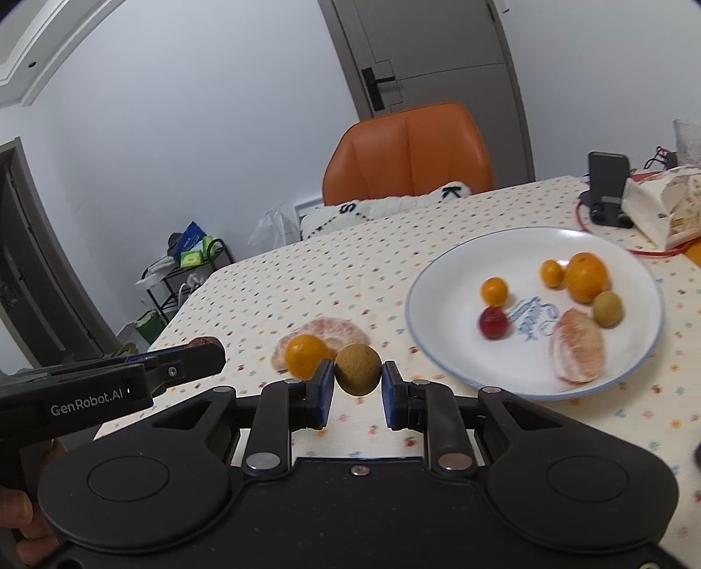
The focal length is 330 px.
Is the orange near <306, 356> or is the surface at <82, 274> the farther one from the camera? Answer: The surface at <82, 274>
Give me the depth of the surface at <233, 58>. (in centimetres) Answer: Roughly 132.5 centimetres
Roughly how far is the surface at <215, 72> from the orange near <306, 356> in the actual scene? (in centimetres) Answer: Roughly 181.4 centimetres
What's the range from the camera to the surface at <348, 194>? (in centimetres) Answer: Roughly 86.1 centimetres
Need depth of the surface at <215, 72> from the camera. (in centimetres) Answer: Roughly 135.9 centimetres
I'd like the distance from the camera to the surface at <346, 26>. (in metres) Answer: Roughly 1.232 metres
